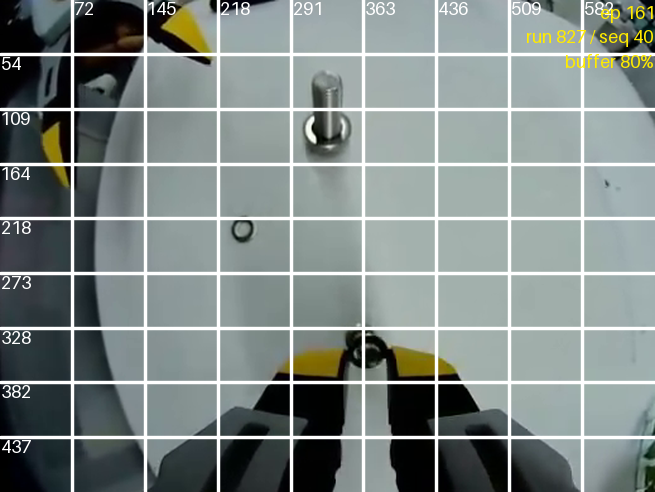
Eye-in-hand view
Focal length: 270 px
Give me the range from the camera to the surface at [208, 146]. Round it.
8 in.

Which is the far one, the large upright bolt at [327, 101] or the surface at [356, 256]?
The surface at [356, 256].

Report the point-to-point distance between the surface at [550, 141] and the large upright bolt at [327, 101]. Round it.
10 in.

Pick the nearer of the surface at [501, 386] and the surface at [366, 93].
The surface at [501, 386].

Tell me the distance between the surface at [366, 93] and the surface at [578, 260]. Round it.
10 in.

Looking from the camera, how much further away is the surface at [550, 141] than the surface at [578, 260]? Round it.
1 in.

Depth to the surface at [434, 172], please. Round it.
8 in.

